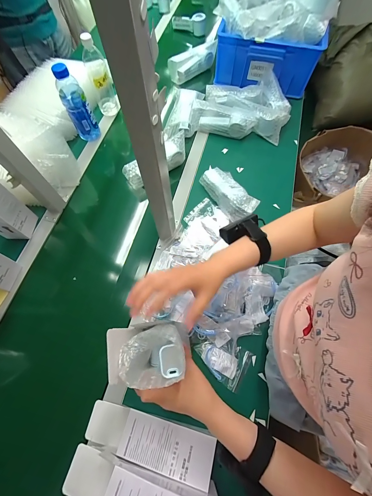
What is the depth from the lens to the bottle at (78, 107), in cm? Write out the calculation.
Opposite edges: (55, 63), (94, 140)
Actual size across the line of sight ≈ 26.6 cm
Size in pixels = √((94 - 55)² + (140 - 63)²) = 86 px
Focal length ≈ 230 px
Distance from the camera = focal length · actual size / size in pixels = 230 · 26.6 / 86 = 71.1 cm
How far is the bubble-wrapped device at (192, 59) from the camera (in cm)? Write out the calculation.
Opposite edges: (169, 73), (216, 52)
Actual size across the line of sight ≈ 20.1 cm
Size in pixels = √((216 - 169)² + (73 - 52)²) = 51 px
Distance from the camera = focal length · actual size / size in pixels = 230 · 20.1 / 51 = 90.6 cm
